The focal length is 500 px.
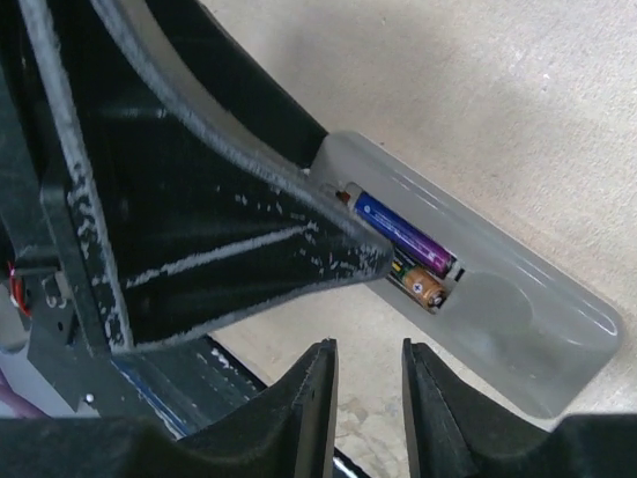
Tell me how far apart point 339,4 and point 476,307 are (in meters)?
0.14

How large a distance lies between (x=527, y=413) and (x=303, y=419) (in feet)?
0.43

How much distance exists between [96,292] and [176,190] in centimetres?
2.9

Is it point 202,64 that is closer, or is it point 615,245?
point 615,245

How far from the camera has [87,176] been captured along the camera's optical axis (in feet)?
0.34

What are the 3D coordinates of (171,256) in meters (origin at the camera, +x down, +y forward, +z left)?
(0.004, 0.128, 0.035)

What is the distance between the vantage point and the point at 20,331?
40.4 centimetres

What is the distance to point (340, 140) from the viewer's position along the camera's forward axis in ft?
0.67

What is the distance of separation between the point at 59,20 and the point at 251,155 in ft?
0.14

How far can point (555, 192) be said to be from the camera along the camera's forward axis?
6.67 inches

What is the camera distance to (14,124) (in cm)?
11.4

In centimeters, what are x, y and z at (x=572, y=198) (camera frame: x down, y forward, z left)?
(-1.4, 16.6, -8.9)

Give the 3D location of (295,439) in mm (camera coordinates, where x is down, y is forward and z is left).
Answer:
(30, 76, 3)

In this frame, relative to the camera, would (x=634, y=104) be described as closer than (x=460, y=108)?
Yes

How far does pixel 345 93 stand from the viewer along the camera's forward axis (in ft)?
0.70

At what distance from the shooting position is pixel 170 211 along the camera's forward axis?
12.7 cm

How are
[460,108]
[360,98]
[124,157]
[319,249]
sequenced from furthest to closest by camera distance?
1. [360,98]
2. [460,108]
3. [319,249]
4. [124,157]

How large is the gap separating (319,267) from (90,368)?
0.876 ft

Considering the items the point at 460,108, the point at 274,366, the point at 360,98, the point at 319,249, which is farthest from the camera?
the point at 274,366

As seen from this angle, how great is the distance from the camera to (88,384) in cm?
35.8

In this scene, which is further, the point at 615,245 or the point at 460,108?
the point at 460,108

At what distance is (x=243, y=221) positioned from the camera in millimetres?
133

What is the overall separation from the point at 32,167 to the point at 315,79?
0.13 m
